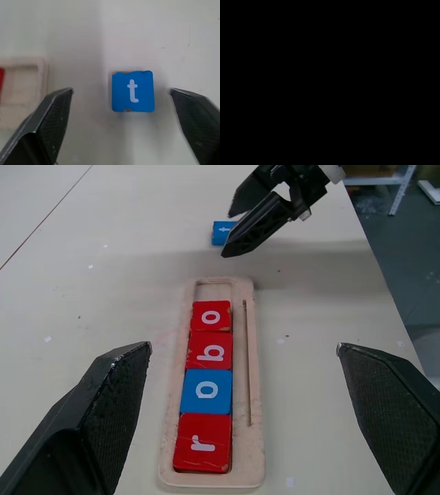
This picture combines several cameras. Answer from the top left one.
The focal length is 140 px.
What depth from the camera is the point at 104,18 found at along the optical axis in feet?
0.41

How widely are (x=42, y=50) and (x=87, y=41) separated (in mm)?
40

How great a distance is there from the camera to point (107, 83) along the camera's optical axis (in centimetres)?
11.0

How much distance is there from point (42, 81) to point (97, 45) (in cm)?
5.5

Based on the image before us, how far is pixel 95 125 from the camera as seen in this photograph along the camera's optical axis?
10.1 cm

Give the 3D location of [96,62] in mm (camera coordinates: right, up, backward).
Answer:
(-10, 16, -115)

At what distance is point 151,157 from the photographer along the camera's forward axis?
95mm

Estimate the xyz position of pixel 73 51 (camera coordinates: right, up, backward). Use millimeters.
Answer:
(-30, 27, -119)

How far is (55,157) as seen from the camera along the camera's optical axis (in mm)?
67

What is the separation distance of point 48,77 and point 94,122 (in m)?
0.05

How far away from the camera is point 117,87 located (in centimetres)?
10.0

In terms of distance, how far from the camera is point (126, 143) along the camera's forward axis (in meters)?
0.10

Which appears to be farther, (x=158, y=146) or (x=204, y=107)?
(x=158, y=146)

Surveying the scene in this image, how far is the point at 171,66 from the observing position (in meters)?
0.11

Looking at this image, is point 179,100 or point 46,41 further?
point 46,41

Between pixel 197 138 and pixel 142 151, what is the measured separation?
0.04 metres

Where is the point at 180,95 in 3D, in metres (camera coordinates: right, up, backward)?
(0.045, -0.008, -0.084)

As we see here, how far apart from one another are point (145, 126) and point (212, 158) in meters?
0.04

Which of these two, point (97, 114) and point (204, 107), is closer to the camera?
point (204, 107)

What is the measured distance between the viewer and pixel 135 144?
9.8 cm

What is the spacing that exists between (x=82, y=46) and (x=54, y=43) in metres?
0.03
